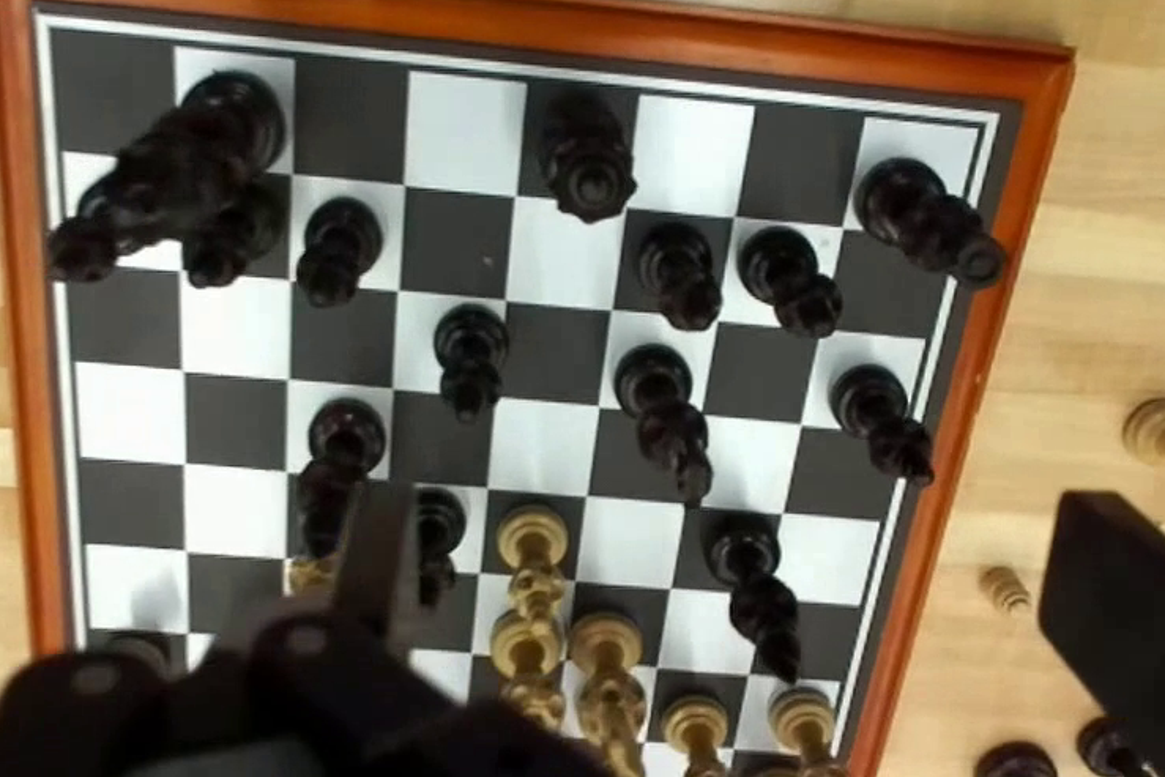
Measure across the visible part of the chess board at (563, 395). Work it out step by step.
True size: about 36.8 cm
Opposite edges: (14, 337), (966, 438)
Size in pixels = sqrt((966 - 14)^2 + (438 - 337)^2) = 957 px
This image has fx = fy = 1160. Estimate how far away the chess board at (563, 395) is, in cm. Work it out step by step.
Distance = focal length * true size / size in pixels = 1160 * 36.8 / 957 = 44.6 cm
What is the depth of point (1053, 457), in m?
0.477
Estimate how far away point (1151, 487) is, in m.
0.483
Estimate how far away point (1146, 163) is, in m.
0.427
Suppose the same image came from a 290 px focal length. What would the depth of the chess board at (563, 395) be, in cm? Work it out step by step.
Distance = focal length * true size / size in pixels = 290 * 36.8 / 957 = 11.2 cm
